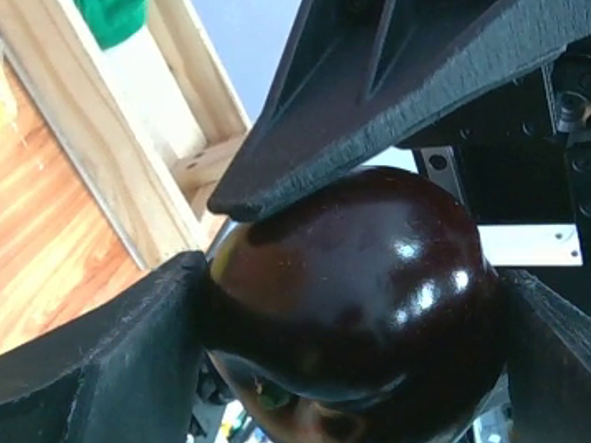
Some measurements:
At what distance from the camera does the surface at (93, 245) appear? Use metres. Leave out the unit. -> 0.454
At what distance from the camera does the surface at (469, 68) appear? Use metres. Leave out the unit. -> 0.120
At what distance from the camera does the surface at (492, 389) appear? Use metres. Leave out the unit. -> 0.126
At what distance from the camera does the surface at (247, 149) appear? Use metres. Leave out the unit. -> 0.132
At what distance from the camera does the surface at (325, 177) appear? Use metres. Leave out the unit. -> 0.120
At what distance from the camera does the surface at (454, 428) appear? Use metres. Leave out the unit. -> 0.119
